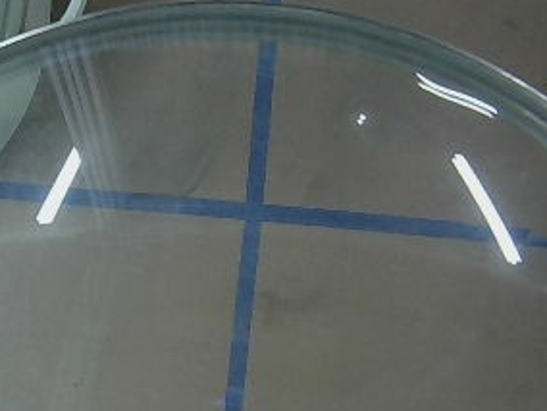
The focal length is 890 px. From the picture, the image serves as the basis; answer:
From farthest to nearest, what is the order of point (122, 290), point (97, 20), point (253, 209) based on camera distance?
point (253, 209)
point (122, 290)
point (97, 20)

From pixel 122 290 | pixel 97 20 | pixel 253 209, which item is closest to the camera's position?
pixel 97 20

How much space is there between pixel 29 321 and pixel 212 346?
0.10 m

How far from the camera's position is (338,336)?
1.639ft

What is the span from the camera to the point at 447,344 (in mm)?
494

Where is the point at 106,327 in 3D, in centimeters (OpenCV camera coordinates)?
(-8.1, 6.0, 42.9)

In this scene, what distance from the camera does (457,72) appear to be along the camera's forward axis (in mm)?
204

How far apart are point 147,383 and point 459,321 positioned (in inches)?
6.79

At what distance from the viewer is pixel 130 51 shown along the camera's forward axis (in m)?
0.20

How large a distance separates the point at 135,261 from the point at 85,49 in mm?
259

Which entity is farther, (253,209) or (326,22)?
(253,209)

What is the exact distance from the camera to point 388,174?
1.626ft

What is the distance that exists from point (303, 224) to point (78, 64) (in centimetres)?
30.0

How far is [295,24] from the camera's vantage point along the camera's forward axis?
0.20 m

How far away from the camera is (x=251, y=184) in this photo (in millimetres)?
491

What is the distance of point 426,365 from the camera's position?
1.629ft

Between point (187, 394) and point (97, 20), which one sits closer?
point (97, 20)

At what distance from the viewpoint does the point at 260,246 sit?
0.49 meters

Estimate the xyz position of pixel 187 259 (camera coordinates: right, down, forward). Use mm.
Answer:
(-47, 29, 484)

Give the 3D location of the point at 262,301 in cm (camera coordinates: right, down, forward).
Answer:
(-0.6, 5.3, 49.7)

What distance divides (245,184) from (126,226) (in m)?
0.08

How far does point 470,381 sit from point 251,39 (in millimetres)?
336
